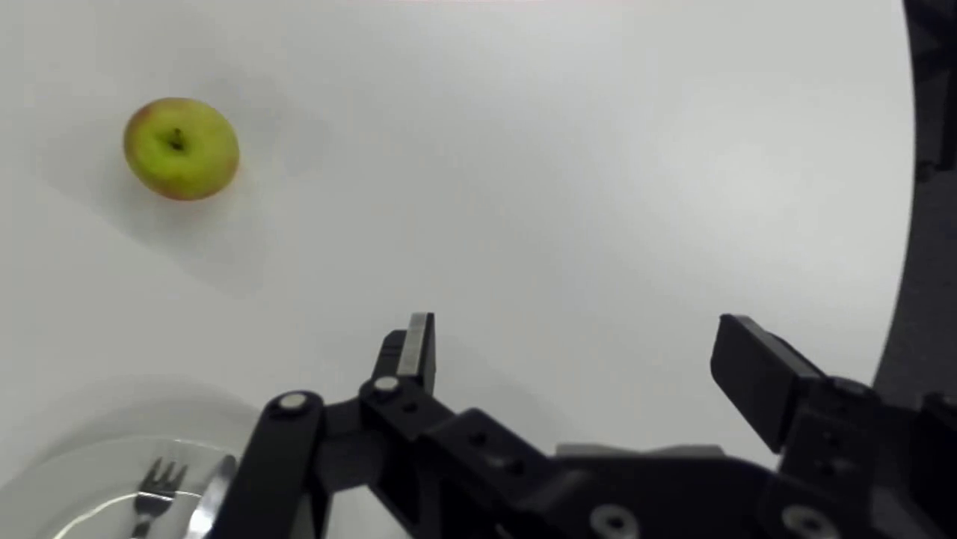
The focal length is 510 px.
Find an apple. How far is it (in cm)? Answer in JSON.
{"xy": [181, 144], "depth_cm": 32.4}
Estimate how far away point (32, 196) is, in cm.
35.3
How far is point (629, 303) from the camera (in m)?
0.51
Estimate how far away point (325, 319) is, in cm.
42.1
